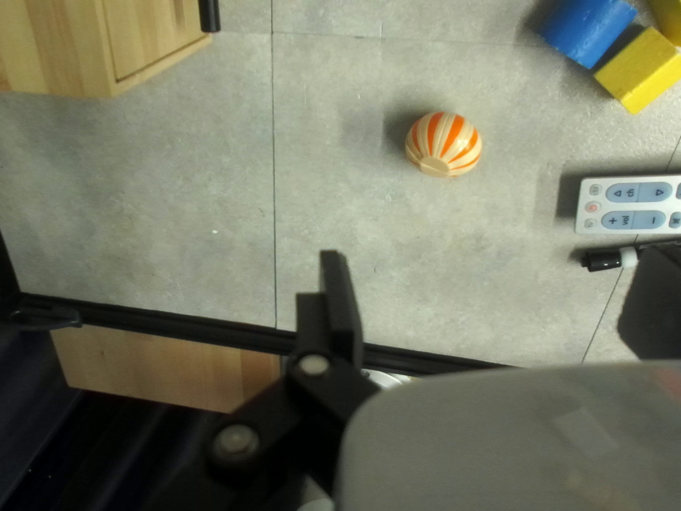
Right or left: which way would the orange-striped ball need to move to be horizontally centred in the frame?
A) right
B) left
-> B) left
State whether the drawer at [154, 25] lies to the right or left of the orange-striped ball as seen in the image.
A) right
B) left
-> B) left
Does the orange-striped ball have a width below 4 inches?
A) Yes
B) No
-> A) Yes
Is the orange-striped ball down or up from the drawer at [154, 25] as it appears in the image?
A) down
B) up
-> A) down
